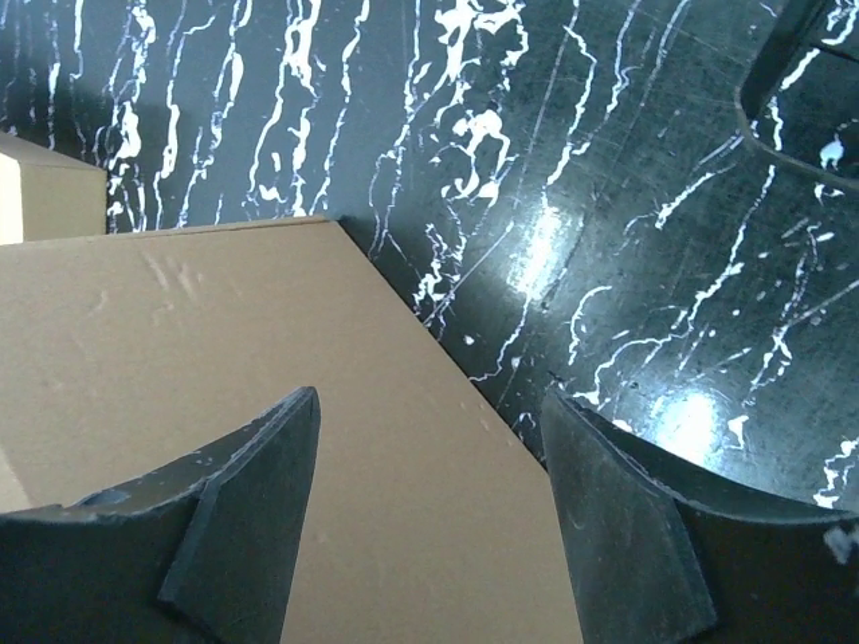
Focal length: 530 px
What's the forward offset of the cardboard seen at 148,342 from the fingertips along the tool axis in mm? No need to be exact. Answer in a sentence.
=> The cardboard seen at 148,342 is 36 millimeters ahead.
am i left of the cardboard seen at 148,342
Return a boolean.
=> False
